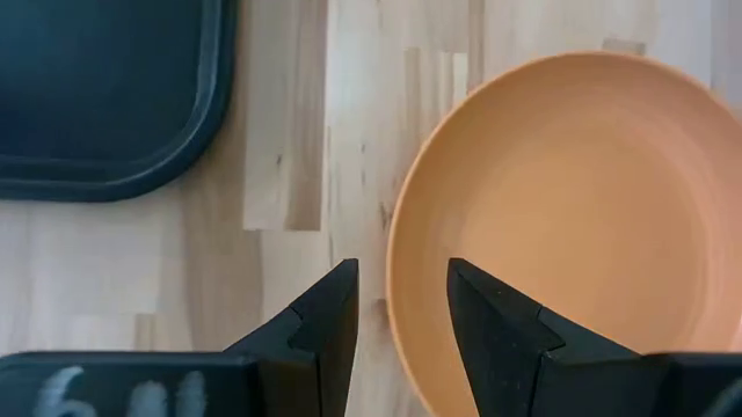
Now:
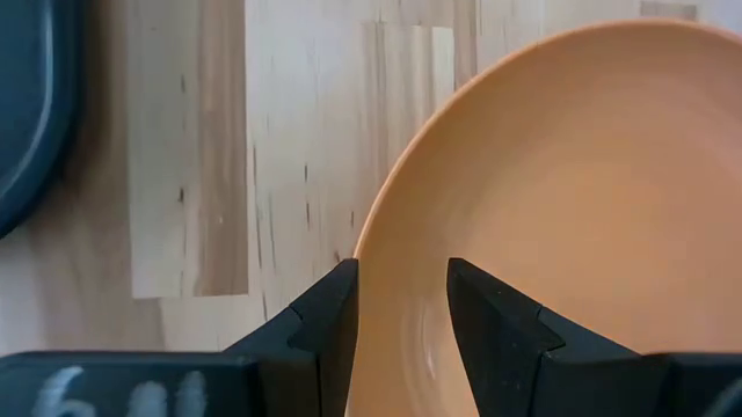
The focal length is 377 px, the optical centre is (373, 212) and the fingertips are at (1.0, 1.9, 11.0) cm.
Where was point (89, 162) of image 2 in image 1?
[221, 137]
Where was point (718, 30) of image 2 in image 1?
[657, 64]
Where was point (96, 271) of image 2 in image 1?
[220, 211]
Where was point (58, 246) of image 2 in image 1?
[197, 193]
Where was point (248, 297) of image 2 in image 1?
[320, 234]
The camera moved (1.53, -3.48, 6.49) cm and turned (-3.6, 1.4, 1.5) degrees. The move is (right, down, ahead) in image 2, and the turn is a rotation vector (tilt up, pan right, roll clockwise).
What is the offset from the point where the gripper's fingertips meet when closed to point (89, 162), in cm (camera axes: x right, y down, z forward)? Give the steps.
Same point in image 1: (221, 137)
Lens distortion: small
Without the rotation = (221, 137) rotated by (3.6, -1.4, -1.5) degrees = (206, 115)
Disparity in x = 206 - 89 = 117 px
Pixels from centre = 206 - 373 = -167 px
Depth = (focal length · move right - pixels from centre · move ahead) / disparity = (377 · 1.53 - (-167) · 6.49) / 117 = (576.81 - (-1083.83)) / 117 = 1660.64 / 117 = 14.2 cm
Right of the camera = (x - centre x) · depth / focal length = (89 - 373) · 14.2 / 377 = -10.7 cm
Down from the camera = (y - centre y) · depth / focal length = (162 - 212) · 14.2 / 377 = -1.9 cm
Offset = (right, down, depth) - fingertips = (-10.7, -1.9, 14.2) - (1.0, 1.9, 11.0) = (-11.7, -3.8, 3.2) cm
Is that point where the fingertips would close? no
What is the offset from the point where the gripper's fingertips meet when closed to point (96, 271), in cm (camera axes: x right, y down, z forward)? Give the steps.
Same point in image 1: (220, 211)
Lens distortion: small
Without the rotation = (220, 211) rotated by (3.6, -1.4, -1.5) degrees = (209, 191)
Disparity in x = 209 - 96 = 113 px
Pixels from centre = 209 - 373 = -164 px
Depth = (focal length · move right - pixels from centre · move ahead) / disparity = (377 · 1.53 - (-164) · 6.49) / 113 = (576.81 - (-1064.36)) / 113 = 1641.17 / 113 = 14.5 cm
Right of the camera = (x - centre x) · depth / focal length = (96 - 373) · 14.5 / 377 = -10.7 cm
Down from the camera = (y - centre y) · depth / focal length = (271 - 212) · 14.5 / 377 = 2.3 cm
Offset = (right, down, depth) - fingertips = (-10.7, 2.3, 14.5) - (1.0, 1.9, 11.0) = (-11.7, 0.4, 3.5) cm
Is that point where the fingertips would close? no
